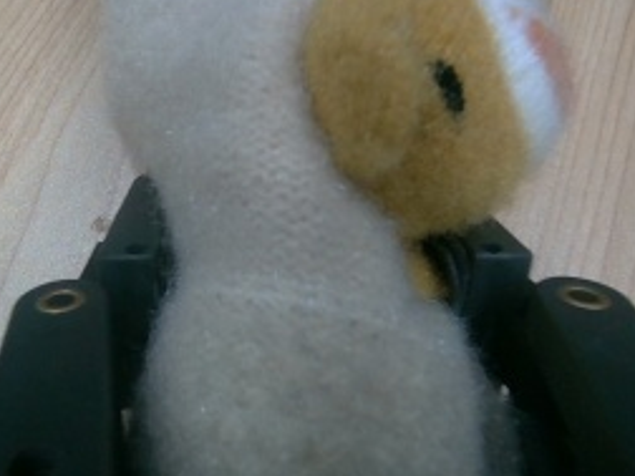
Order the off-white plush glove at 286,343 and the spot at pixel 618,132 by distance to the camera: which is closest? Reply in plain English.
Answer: That's the off-white plush glove at 286,343.
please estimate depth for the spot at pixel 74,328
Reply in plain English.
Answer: I'd say 6.7cm.
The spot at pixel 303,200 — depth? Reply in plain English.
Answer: It's about 7.1cm away.
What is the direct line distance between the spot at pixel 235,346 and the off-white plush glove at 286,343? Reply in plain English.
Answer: The distance is about 0.6cm.
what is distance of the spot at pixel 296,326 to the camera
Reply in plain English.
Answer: About 6.6cm from the camera.
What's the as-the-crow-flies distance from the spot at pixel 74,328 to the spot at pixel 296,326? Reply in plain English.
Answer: Looks like 2.8cm.
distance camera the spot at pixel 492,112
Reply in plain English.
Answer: Depth: 7.4cm.
